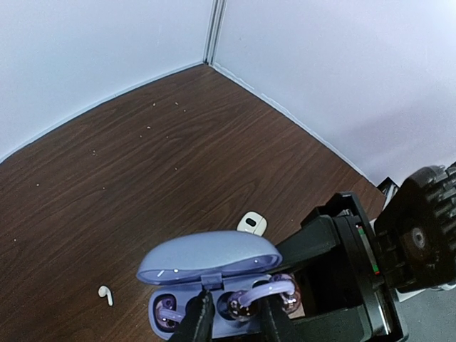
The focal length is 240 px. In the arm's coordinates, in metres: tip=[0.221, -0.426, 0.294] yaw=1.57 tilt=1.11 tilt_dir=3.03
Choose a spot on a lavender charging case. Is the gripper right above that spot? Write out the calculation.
Lavender charging case: pixel (222, 261)
Where the gripper would land: (236, 302)
Offset right in the image ≈ -0.009 m
Offset up in the image ≈ 0.014 m
Image right, in the arm's axes = (cos(yaw), sin(yaw)) = (cos(1.57), sin(1.57)) = (0.001, 1.000)
Image up, in the arm's axes = (-sin(yaw), cos(yaw)) = (-1.000, 0.001)
Move = offset right × image right + offset up × image up = -0.009 × (0.001, 1.000) + 0.014 × (-1.000, 0.001) = (-0.014, -0.009) m
Target = tip + move = (0.221, -0.426) + (-0.014, -0.009) = (0.207, -0.435) m
Distance to move = √((-0.014)² + (-0.009)²) = 0.017 m
Lined up (within 0.02 m)? 0.017 < 0.02, so yes
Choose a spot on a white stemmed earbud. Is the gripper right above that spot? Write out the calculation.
White stemmed earbud: pixel (103, 291)
Where the gripper would land: (236, 302)
Offset right in the image ≈ -0.148 m
Offset up in the image ≈ 0.034 m
Image right, in the arm's axes = (cos(yaw), sin(yaw)) = (cos(1.57), sin(1.57)) = (0.001, 1.000)
Image up, in the arm's axes = (-sin(yaw), cos(yaw)) = (-1.000, 0.001)
Move = offset right × image right + offset up × image up = -0.148 × (0.001, 1.000) + 0.034 × (-1.000, 0.001) = (-0.034, -0.148) m
Target = tip + move = (0.221, -0.426) + (-0.034, -0.148) = (0.187, -0.574) m
Distance to move = √((-0.034)² + (-0.148)²) = 0.152 m
Lined up (within 0.02 m)? 0.152 ≥ 0.02, so no
